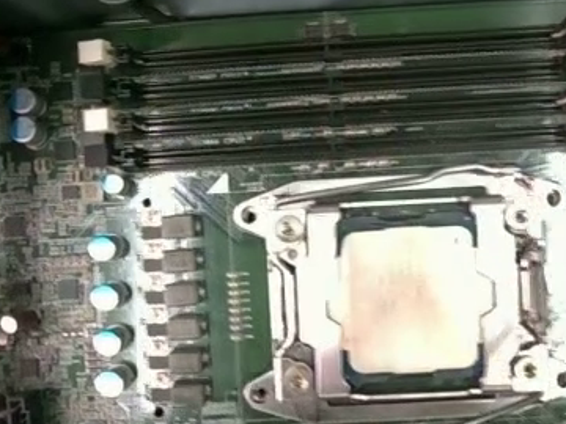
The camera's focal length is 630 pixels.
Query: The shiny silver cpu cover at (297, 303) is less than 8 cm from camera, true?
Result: no
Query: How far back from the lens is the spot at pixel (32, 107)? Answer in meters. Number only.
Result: 0.192
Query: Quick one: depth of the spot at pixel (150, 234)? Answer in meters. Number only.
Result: 0.196
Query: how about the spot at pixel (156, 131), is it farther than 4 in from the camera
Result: yes
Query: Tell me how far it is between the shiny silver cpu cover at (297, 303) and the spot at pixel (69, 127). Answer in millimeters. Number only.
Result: 91
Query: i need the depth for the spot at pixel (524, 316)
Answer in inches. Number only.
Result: 7.3
